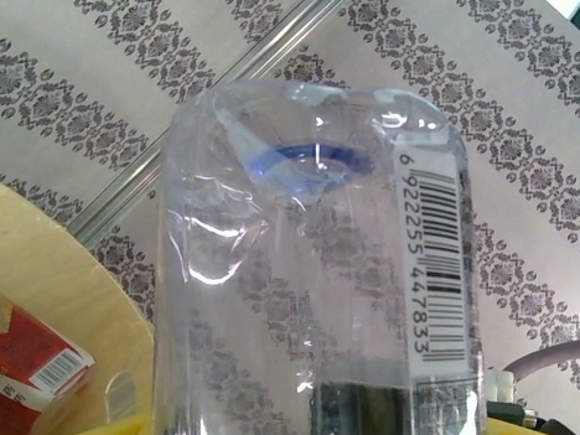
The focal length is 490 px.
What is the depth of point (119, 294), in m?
0.41
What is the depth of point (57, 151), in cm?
59.3
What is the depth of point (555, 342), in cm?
67.5
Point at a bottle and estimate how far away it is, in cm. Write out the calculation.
Position in the image: (321, 407)
Edges: (157, 314), (473, 321)
Apparent size = sqrt((473 - 157)**2 + (321 - 314)**2) = 316 px
Actual size ~ 4.7 cm
Distance from the camera = focal length * actual size / apparent size = 490 * 4.7 / 316 = 7.3 cm
